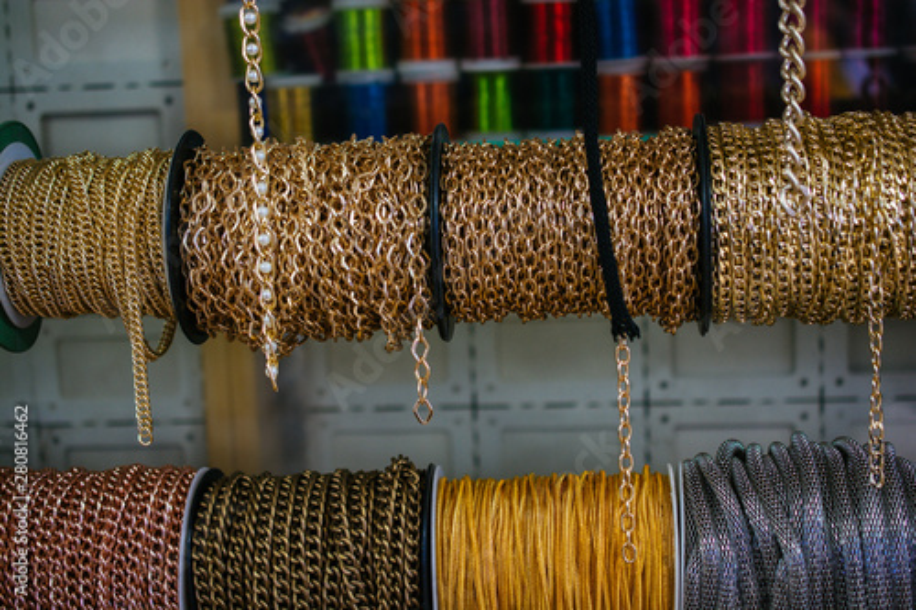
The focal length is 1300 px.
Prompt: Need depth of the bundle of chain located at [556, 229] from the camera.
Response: approx. 50.8 centimetres

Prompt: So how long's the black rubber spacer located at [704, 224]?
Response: approx. 8.5 centimetres

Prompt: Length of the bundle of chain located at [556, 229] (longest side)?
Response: approx. 10.0 centimetres

